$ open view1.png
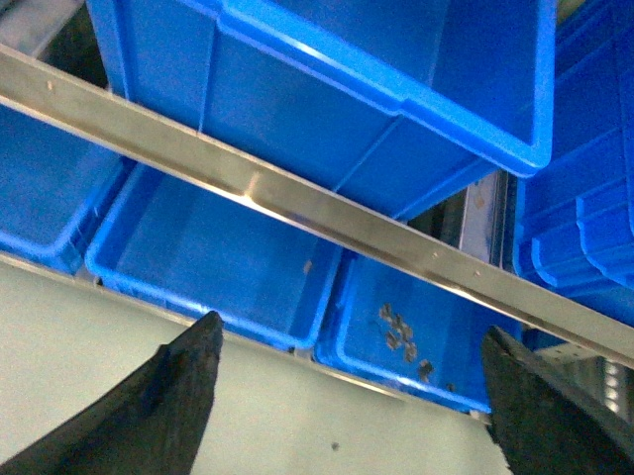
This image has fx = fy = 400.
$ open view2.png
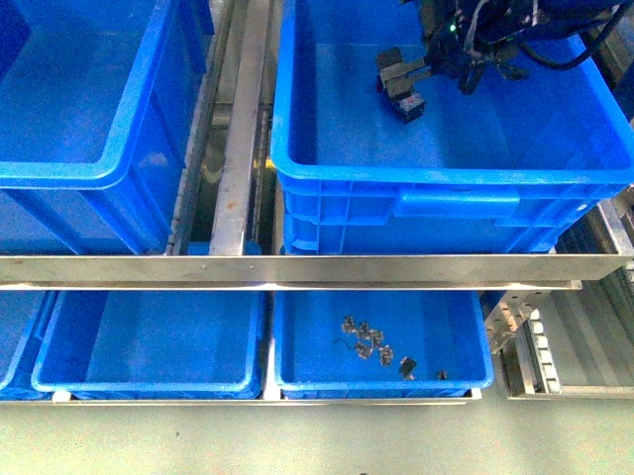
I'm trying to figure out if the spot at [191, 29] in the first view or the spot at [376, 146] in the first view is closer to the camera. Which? The spot at [191, 29] in the first view
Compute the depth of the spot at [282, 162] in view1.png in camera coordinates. Approx. 375 mm
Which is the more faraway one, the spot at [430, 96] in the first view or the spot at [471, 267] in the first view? The spot at [471, 267] in the first view
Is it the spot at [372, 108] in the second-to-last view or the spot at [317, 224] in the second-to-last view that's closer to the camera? The spot at [372, 108] in the second-to-last view
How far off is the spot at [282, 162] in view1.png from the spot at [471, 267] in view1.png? Approx. 227 mm
